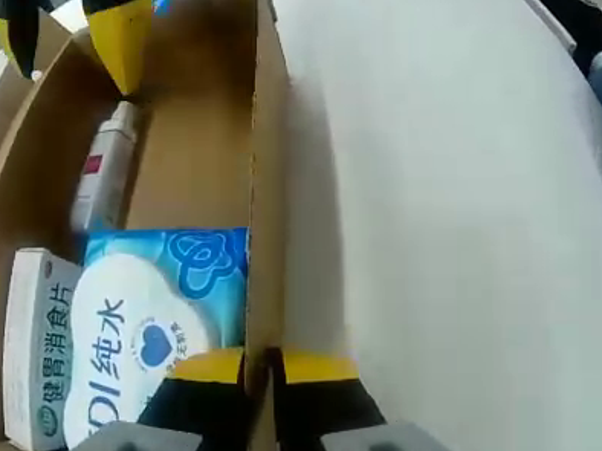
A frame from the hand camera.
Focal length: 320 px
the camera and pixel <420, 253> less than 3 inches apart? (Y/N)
N
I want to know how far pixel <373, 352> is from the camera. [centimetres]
15.5
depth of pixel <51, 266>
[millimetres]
135
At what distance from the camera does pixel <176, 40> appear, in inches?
7.4
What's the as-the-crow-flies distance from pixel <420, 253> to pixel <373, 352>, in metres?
0.058
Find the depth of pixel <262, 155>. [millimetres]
120
